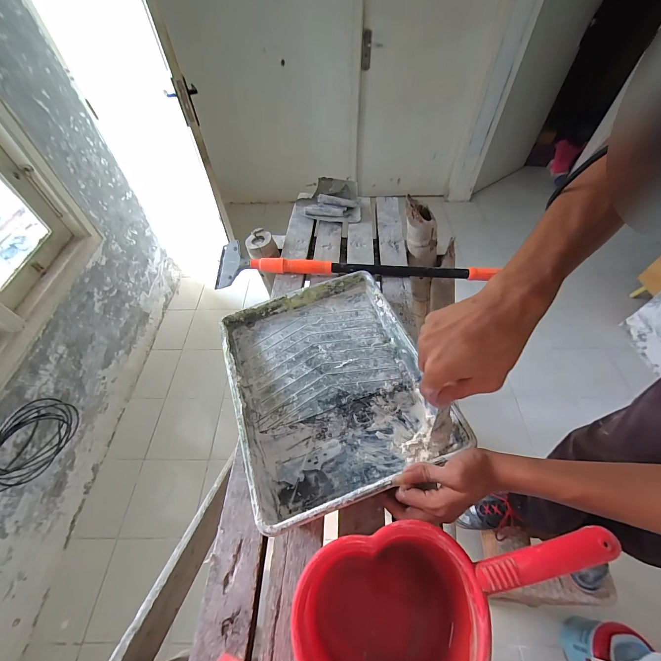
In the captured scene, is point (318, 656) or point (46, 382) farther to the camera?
point (46, 382)

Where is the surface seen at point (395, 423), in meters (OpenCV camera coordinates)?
(0.099, 0.141, 0.466)

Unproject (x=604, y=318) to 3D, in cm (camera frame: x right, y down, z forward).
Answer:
(173.1, -7.6, 193.6)

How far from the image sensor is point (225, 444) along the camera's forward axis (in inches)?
56.05

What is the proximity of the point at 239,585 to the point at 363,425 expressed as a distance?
0.801 ft

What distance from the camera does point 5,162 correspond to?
1086 mm

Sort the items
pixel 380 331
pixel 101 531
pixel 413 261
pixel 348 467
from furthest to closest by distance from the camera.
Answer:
pixel 101 531 → pixel 413 261 → pixel 380 331 → pixel 348 467

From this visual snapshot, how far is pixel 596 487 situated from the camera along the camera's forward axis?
29.2 centimetres

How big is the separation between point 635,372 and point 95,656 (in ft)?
8.546

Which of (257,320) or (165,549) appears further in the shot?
(165,549)

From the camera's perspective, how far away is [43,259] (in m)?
1.239

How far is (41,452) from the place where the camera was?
1.091 m

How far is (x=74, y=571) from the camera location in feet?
3.879

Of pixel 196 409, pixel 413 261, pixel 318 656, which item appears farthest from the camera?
pixel 196 409

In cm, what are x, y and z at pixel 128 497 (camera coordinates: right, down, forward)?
(-87.9, 72.4, 133.3)

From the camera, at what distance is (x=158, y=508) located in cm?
134.1

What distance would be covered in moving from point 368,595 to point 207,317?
71.71 inches

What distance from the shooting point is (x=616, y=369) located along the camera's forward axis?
1616mm

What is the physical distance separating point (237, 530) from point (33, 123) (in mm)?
1608

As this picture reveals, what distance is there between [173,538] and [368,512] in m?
1.286

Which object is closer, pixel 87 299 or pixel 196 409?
pixel 87 299

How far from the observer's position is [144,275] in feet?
5.746

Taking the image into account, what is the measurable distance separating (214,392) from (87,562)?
81.4 cm
